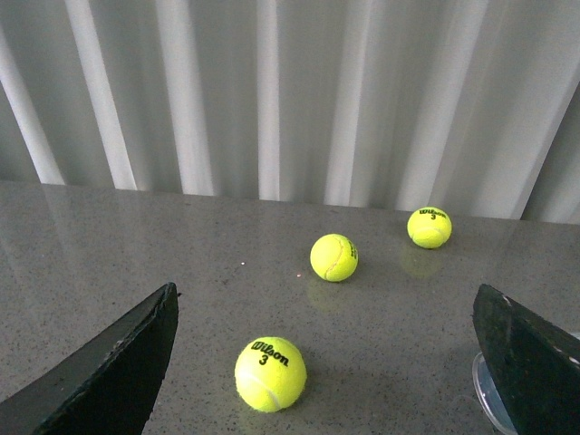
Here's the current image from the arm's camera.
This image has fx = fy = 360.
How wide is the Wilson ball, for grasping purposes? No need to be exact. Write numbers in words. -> Three inches.
